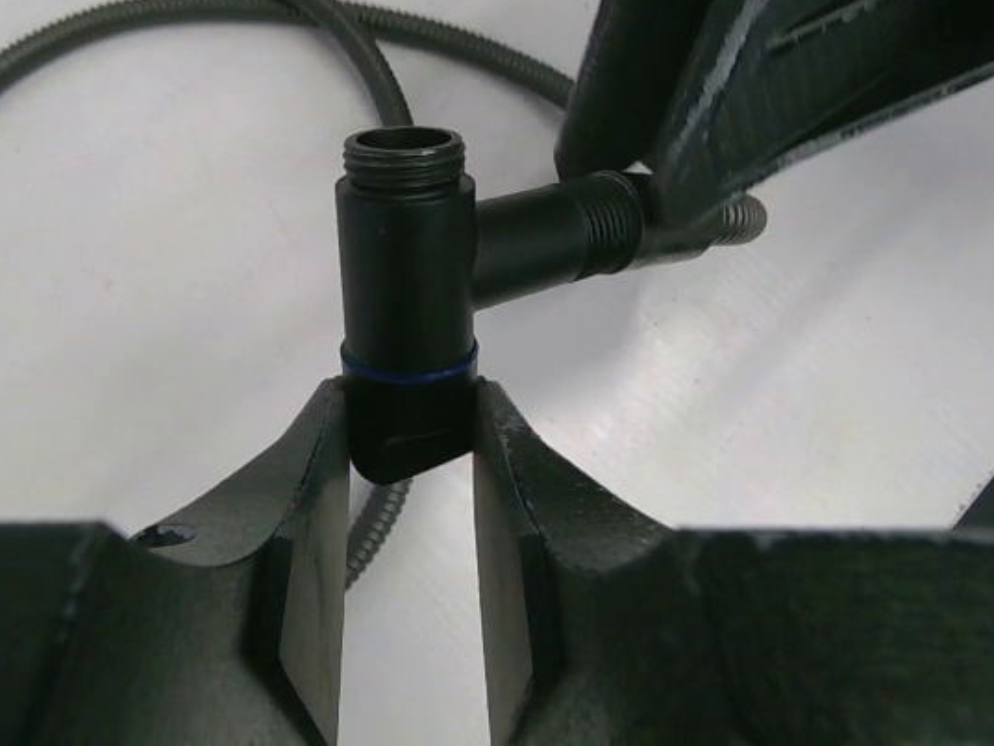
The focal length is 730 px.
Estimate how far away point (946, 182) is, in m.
0.31
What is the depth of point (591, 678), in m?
0.06
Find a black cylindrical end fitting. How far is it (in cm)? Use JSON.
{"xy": [406, 191], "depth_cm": 11.1}
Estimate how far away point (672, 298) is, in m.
0.30
